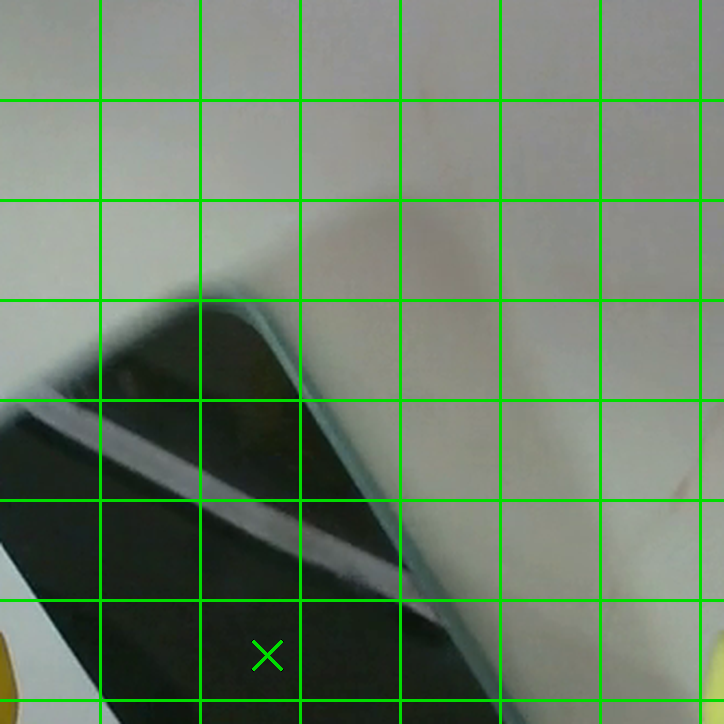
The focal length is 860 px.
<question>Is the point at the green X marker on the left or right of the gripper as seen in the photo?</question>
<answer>Left</answer>
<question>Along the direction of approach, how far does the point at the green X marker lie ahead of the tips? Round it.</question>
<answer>About 5 centimeters</answer>
